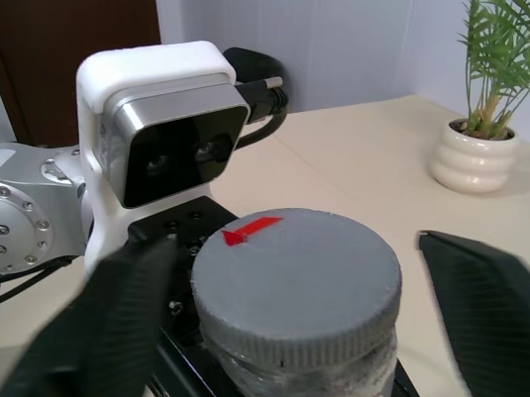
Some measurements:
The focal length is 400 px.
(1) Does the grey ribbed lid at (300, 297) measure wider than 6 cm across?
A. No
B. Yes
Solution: A
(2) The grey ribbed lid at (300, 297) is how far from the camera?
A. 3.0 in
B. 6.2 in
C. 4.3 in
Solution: A
